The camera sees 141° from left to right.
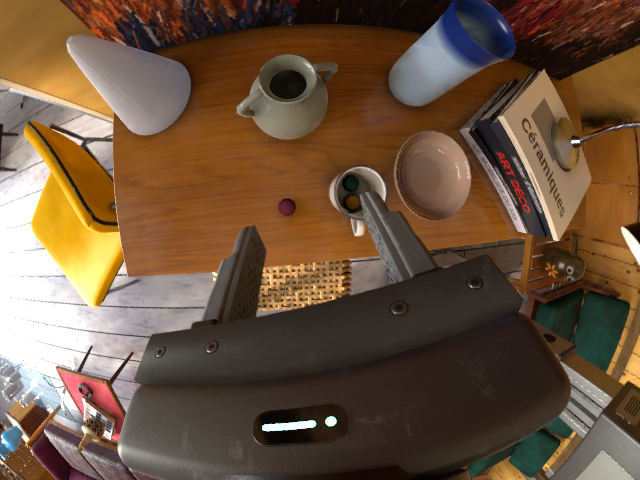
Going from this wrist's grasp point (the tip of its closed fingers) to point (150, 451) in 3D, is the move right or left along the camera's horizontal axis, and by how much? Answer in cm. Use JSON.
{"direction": "left", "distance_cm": 3.4}

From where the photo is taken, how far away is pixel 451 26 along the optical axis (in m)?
0.213

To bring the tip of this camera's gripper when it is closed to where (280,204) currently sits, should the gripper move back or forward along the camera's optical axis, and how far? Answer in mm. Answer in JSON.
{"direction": "forward", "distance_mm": 309}

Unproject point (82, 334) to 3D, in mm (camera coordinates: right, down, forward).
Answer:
(-1686, 671, 1205)

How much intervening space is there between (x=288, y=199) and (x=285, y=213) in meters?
0.026

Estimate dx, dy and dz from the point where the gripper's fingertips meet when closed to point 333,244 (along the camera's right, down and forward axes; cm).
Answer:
(3.1, 1.8, 34.3)

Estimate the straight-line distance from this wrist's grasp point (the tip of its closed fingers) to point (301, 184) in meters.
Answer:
0.331

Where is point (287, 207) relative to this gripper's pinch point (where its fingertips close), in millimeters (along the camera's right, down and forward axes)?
(-53, -48, 307)

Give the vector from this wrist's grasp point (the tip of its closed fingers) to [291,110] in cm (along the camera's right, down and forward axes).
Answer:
(-3.4, -16.8, 17.3)

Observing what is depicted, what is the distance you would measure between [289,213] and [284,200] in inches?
0.99

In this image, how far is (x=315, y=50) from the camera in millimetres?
422

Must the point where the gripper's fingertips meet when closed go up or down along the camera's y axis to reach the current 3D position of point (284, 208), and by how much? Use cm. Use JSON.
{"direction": "up", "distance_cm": 4.7}

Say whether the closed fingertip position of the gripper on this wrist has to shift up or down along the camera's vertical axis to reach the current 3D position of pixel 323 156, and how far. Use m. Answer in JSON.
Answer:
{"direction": "up", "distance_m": 0.145}

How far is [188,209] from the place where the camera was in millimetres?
453

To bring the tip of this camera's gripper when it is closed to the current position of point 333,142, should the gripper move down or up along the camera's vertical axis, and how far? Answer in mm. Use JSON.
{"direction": "up", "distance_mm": 172}

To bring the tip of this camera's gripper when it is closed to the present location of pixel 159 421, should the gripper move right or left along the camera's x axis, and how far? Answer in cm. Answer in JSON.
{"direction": "left", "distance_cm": 3.4}

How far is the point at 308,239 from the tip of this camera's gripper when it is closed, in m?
0.336

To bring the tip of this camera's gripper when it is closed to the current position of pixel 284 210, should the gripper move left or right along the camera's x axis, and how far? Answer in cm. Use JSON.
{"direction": "left", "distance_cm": 5.8}

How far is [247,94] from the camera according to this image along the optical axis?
0.426m

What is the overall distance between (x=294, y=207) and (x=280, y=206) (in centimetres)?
2.6
